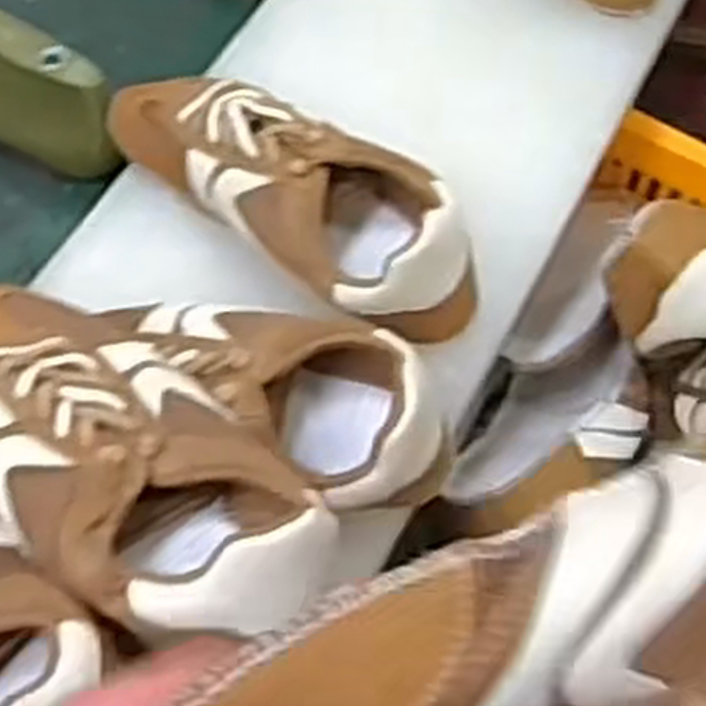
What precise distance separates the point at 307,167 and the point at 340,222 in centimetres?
5.1

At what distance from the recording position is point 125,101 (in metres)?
0.707

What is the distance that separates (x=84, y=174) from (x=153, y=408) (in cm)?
27.0

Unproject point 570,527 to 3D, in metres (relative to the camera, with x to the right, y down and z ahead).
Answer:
(0.052, 0.041, 0.296)

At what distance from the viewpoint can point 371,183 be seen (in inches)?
27.49

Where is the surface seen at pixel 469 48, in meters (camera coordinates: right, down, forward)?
(0.077, -0.200, 0.788)

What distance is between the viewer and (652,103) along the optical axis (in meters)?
1.075

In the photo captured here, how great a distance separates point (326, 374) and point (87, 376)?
0.134 meters

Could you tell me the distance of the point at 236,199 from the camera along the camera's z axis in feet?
2.159

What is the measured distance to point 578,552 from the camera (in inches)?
11.41

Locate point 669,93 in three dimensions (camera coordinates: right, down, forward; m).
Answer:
(0.283, -0.230, 1.063)

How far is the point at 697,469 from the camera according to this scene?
1.041 feet

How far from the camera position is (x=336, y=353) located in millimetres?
632

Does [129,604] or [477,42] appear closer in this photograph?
[129,604]

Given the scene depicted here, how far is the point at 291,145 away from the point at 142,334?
126 millimetres

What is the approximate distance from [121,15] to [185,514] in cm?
44.0

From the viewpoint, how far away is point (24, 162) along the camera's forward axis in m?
0.782

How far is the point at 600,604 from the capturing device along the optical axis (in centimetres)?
28.5

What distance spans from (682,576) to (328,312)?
0.370m
